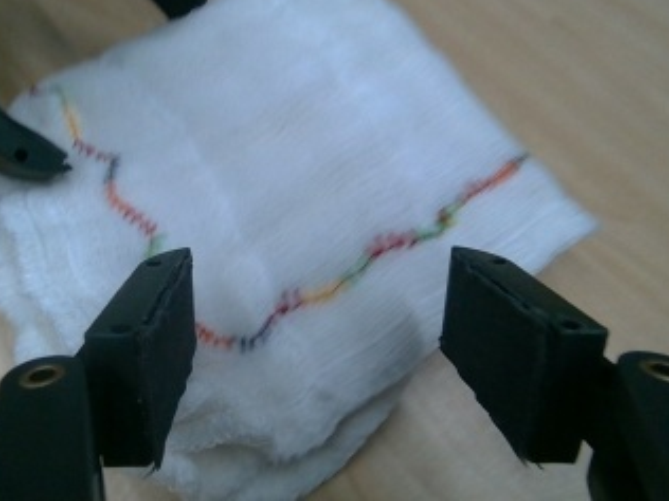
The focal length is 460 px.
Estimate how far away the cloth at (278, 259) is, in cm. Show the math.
Physical size ≈ 13.8 cm
Endpoints: (91, 62), (400, 387)
Apparent size = sqrt((400 - 91)^2 + (387 - 62)^2) = 448 px
Distance from the camera = focal length * physical size / apparent size = 460 * 13.8 / 448 = 14.2 cm
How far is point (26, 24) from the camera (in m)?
0.186
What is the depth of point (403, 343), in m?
0.126
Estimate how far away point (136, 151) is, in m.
0.140
